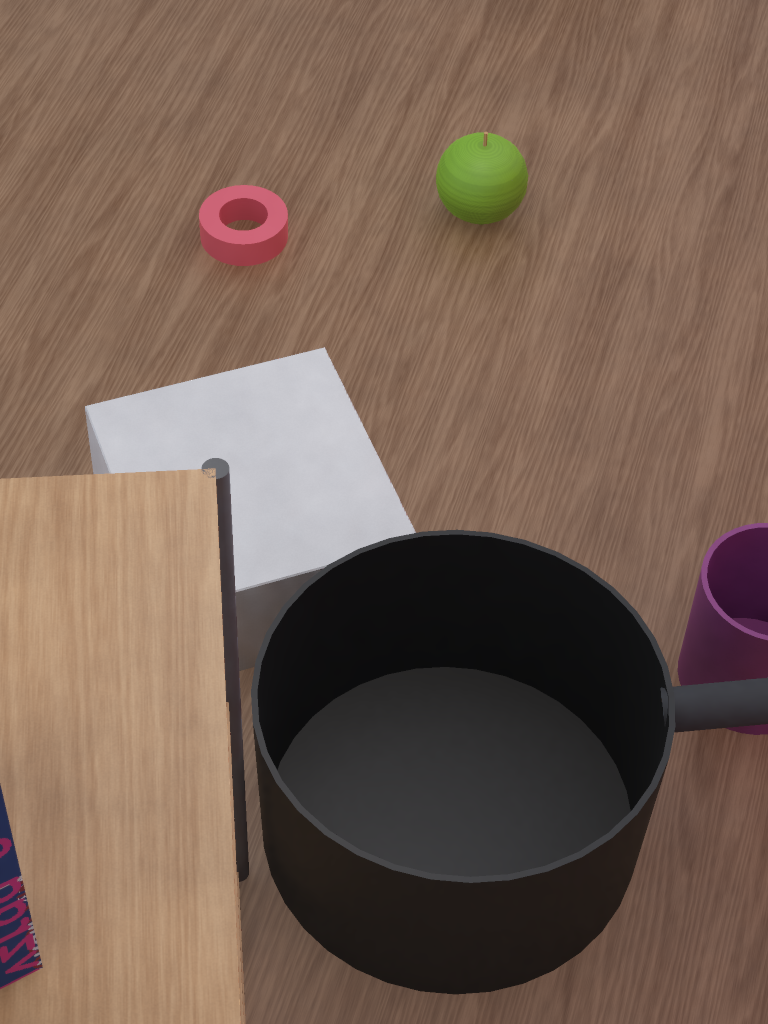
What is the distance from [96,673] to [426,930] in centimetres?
27.7

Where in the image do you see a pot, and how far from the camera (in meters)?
[464, 755], 1.020 meters

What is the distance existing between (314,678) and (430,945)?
0.558ft

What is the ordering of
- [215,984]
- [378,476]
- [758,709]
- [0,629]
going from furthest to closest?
[378,476] → [758,709] → [0,629] → [215,984]

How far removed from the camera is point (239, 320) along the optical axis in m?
1.229

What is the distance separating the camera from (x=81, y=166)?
1320 mm

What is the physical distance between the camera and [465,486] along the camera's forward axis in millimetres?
1145

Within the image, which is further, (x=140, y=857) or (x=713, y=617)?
(x=713, y=617)

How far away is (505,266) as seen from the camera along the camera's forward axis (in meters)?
1.268

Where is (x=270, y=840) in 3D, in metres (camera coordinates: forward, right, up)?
(0.942, -0.055, -0.160)

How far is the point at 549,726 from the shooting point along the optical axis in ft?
3.390

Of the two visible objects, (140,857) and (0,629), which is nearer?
(140,857)

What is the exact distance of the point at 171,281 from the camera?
1.250 m

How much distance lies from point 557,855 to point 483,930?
10.8 centimetres

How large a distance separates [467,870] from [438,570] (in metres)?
0.153

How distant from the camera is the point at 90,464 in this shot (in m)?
1.148

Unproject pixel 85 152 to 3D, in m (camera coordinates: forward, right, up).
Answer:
(1.330, -0.205, 0.247)

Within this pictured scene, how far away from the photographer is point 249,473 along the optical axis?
1.052m
